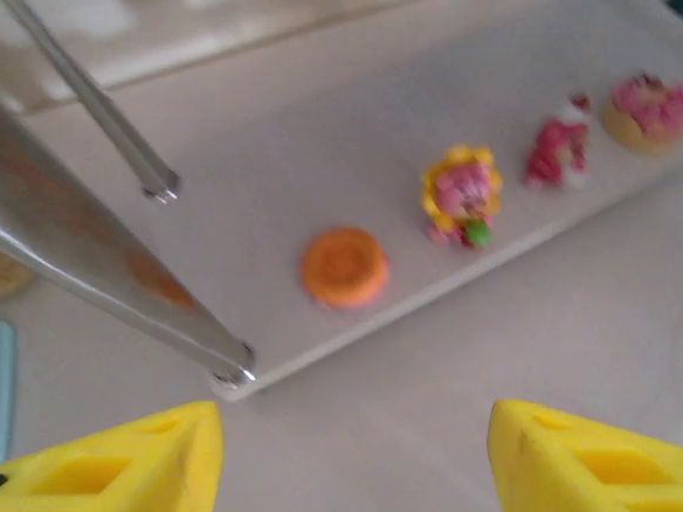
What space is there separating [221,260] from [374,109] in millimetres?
179

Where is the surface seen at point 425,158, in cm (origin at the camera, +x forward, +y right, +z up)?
(36.2, 6.6, 7.7)

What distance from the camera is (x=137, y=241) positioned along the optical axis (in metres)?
0.176

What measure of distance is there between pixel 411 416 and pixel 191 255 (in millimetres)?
202

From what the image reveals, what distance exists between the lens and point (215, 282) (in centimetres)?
32.9

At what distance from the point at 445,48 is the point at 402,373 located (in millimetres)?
290

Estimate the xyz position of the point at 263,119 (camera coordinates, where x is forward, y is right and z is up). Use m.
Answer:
(0.390, -0.066, 0.116)

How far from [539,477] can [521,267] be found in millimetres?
341

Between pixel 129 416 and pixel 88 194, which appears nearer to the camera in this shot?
pixel 88 194

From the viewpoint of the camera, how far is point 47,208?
12.9 cm

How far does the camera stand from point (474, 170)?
29.0 cm

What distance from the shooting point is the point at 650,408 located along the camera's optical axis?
0.334 meters

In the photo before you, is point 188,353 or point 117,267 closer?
point 117,267

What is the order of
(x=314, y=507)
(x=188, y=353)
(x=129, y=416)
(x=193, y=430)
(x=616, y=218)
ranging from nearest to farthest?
(x=193, y=430) < (x=188, y=353) < (x=314, y=507) < (x=129, y=416) < (x=616, y=218)

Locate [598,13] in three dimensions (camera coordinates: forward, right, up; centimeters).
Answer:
(42.3, 24.1, 22.8)

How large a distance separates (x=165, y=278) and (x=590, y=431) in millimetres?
165

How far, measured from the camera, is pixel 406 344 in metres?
0.367

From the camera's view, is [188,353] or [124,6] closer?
[188,353]

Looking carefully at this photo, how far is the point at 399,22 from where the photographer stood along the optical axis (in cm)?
47.4

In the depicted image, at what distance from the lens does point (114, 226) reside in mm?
160

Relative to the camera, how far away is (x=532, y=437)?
0.241 ft

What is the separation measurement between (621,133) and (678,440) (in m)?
0.230

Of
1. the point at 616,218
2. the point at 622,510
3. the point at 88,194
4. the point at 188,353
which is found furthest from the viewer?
the point at 616,218
